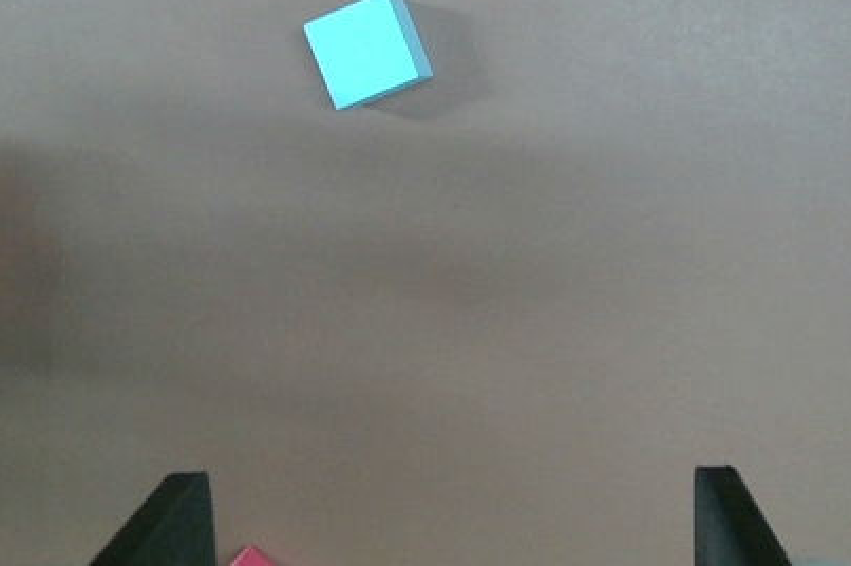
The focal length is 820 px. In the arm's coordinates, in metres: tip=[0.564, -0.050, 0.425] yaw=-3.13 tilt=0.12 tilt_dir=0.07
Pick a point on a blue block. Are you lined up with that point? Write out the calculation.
Blue block: pixel (366, 41)
Where the gripper would land: (559, 189)
Error right in the image: about -0.119 m
Error up in the image: about 0.104 m
Image right, in the arm's axes = (cos(yaw), sin(yaw)) = (cos(-3.13), sin(-3.13)) = (-1.000, -0.012)
Image up, in the arm's axes = (-sin(yaw), cos(yaw)) = (0.012, -1.000)
Move = error right * image right + error up * image up = -0.119 * (-1.000, -0.012) + 0.104 * (0.012, -1.000) = (0.120, -0.103) m
New position = tip + move = (0.564, -0.050) + (0.120, -0.103) = (0.684, -0.153) m
Length of the move = sqrt(0.120^2 + (-0.103)^2) = 0.158 m
Lined up (within 0.02 m)? 0.158 >= 0.02, so no
